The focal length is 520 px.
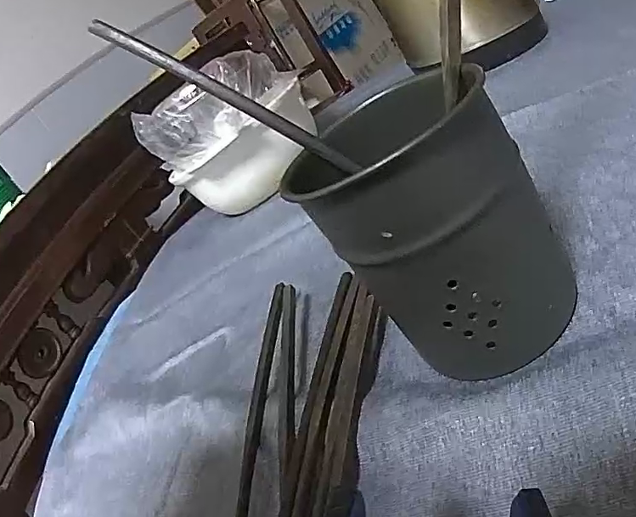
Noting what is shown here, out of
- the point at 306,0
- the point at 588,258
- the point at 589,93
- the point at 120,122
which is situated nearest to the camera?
the point at 588,258

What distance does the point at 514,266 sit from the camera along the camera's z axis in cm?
16.7

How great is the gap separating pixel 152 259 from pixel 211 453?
1.625ft

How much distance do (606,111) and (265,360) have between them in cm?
26.2

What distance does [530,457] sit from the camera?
15.1cm

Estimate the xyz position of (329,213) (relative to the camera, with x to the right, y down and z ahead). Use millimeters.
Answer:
(3, -14, 163)

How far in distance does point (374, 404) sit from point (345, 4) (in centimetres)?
234.9

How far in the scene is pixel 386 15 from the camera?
20.02 inches

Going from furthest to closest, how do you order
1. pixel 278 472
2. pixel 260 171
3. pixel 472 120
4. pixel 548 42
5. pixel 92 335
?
pixel 92 335
pixel 260 171
pixel 548 42
pixel 278 472
pixel 472 120

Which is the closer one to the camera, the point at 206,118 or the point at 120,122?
the point at 206,118

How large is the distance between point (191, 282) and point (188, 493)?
27.9 cm

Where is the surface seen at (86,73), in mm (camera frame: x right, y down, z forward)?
(-938, -758, 1842)

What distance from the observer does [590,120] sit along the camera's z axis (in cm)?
29.2

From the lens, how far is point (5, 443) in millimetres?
499

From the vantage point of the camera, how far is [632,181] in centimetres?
22.4

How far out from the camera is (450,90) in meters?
0.177

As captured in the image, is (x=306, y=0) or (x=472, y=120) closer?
(x=472, y=120)

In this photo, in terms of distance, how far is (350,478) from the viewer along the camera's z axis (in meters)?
0.192

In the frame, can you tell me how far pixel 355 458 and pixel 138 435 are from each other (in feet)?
0.720

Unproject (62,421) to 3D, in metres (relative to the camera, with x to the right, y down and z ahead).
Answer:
(-0.287, 0.158, 0.502)

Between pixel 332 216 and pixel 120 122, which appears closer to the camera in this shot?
pixel 332 216

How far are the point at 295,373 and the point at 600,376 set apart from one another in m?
0.165

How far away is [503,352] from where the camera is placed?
0.178 meters
